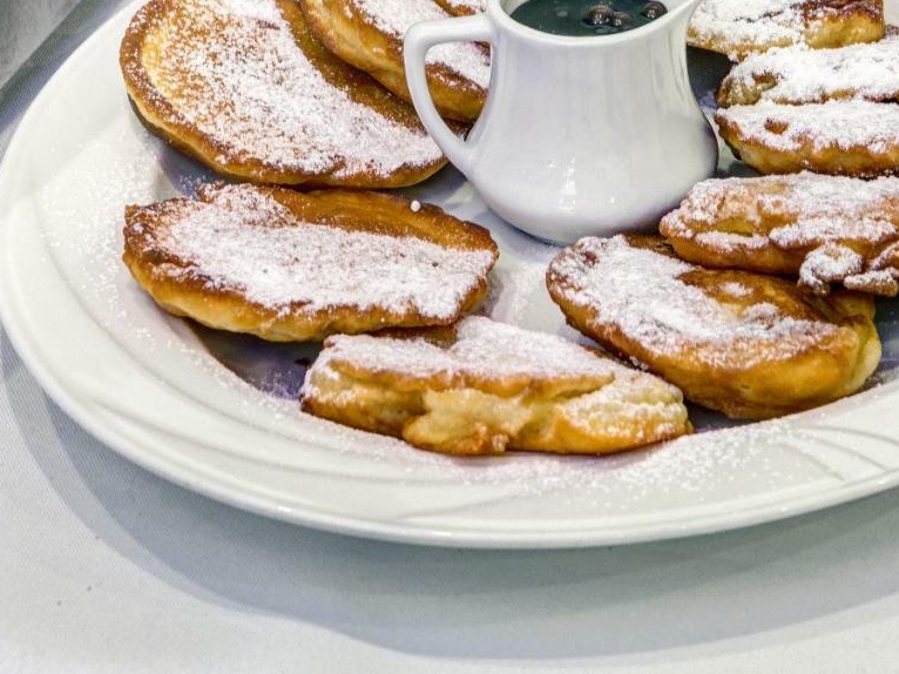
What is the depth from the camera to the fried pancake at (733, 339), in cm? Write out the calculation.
Edges: (545, 276), (877, 369)
Real span parallel to the image plane ≈ 10.0 cm
Apparent span = sqrt((877 - 545)^2 + (369 - 276)^2) = 345 px
Focal length ≈ 3850 px
Depth = focal length * real span / apparent span = 3850 * 10.0 / 345 = 111.6 cm
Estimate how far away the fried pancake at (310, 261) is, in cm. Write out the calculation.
Edges: (121, 254), (490, 280)
Real span parallel to the image plane ≈ 11.0 cm
Apparent span = sqrt((490 - 121)^2 + (280 - 254)^2) = 370 px
Depth = focal length * real span / apparent span = 3850 * 11.0 / 370 = 114.5 cm
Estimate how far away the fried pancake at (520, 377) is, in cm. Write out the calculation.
Edges: (302, 389), (679, 392)
Real span parallel to the image plane ≈ 10.6 cm
Apparent span = sqrt((679 - 302)^2 + (392 - 389)^2) = 377 px
Depth = focal length * real span / apparent span = 3850 * 10.6 / 377 = 108.2 cm
